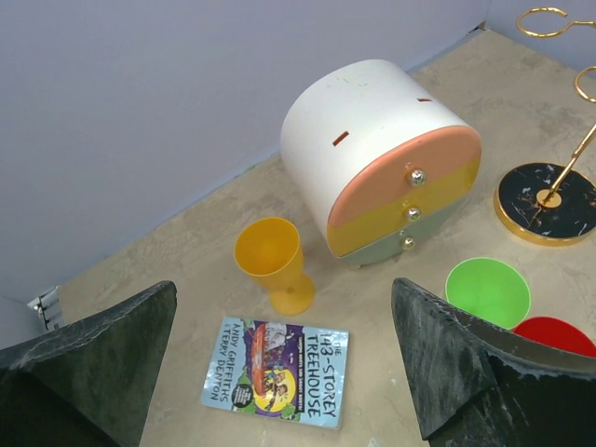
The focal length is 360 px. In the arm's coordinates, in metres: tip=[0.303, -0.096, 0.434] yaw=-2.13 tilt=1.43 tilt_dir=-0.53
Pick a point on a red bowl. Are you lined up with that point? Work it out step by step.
Red bowl: at (549, 331)
Where the gripper would land if lowered vertically: (349, 416)
Gap right in the picture ≈ 0.215 m
Gap up in the picture ≈ 0.053 m
Picture right, in the arm's axes = (cos(yaw), sin(yaw)) = (cos(-2.13), sin(-2.13)) = (-0.531, -0.848)
Picture up, in the arm's axes = (-sin(yaw), cos(yaw)) = (0.848, -0.531)
Move = gap right · picture right + gap up · picture up = 0.215 · (-0.531, -0.848) + 0.053 · (0.848, -0.531) = (-0.069, -0.210) m
New position = tip + move = (0.303, -0.096) + (-0.069, -0.210) = (0.234, -0.306) m
Distance to move = √((-0.069)² + (-0.210)²) = 0.221 m
Lined up (within 0.02 m)? 0.221 ≥ 0.02, so no
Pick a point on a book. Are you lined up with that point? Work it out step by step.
Book: at (272, 370)
Where the gripper would land if lowered vertically: (349, 416)
Gap right in the picture ≈ -0.104 m
Gap up in the picture ≈ 0.059 m
Picture right, in the arm's axes = (cos(yaw), sin(yaw)) = (cos(-2.13), sin(-2.13)) = (-0.531, -0.848)
Picture up, in the arm's axes = (-sin(yaw), cos(yaw)) = (0.848, -0.531)
Move = gap right · picture right + gap up · picture up = -0.104 · (-0.531, -0.848) + 0.059 · (0.848, -0.531) = (0.105, 0.057) m
New position = tip + move = (0.303, -0.096) + (0.105, 0.057) = (0.408, -0.039) m
Distance to move = √(0.105² + 0.057²) = 0.119 m
Lined up (within 0.02 m)? 0.119 ≥ 0.02, so no
